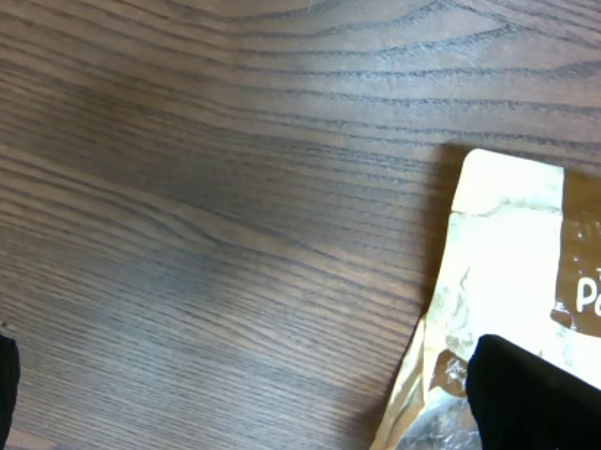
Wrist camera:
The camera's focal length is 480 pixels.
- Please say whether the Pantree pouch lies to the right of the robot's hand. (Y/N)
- Y
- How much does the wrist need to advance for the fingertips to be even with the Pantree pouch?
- Something like 3.6 inches.
